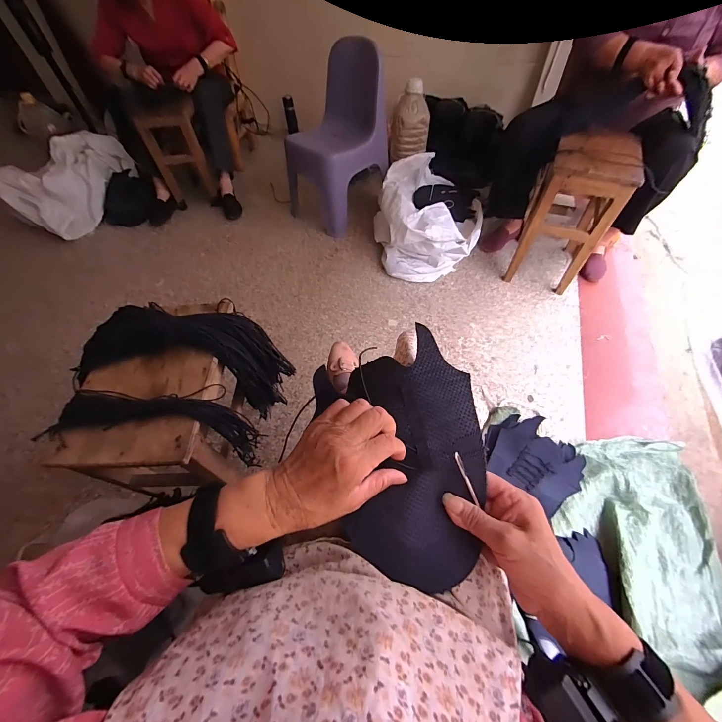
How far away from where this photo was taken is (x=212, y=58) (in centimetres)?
139.5

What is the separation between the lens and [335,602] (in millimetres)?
241

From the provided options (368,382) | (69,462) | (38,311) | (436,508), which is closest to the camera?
(436,508)

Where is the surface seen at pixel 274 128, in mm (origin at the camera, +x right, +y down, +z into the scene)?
(-518, -1388, 1877)

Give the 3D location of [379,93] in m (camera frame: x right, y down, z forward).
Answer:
(0.071, -1.029, 1.210)

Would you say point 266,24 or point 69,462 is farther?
point 266,24

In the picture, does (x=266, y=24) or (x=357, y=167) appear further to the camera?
(x=266, y=24)

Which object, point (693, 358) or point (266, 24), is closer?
point (693, 358)

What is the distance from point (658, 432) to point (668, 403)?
5.03 inches

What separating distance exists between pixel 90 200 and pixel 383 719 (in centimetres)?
192.6

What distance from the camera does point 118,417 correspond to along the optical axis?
504 millimetres

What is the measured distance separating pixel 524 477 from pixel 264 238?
135.0 cm

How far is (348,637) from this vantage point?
210 mm

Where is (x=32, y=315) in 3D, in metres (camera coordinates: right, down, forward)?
(-1.055, -0.147, 1.012)

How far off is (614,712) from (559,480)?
2.017 feet

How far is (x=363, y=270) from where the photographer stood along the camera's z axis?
129.3cm

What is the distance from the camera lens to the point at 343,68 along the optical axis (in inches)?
47.18

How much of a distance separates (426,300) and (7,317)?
1364 mm

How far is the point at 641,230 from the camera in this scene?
1441 millimetres

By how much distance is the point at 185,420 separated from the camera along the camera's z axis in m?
0.50

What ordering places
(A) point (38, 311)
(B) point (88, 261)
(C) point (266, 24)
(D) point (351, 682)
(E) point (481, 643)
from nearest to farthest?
(D) point (351, 682), (E) point (481, 643), (A) point (38, 311), (B) point (88, 261), (C) point (266, 24)

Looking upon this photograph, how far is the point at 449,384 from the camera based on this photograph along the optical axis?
347mm

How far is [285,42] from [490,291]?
1999mm
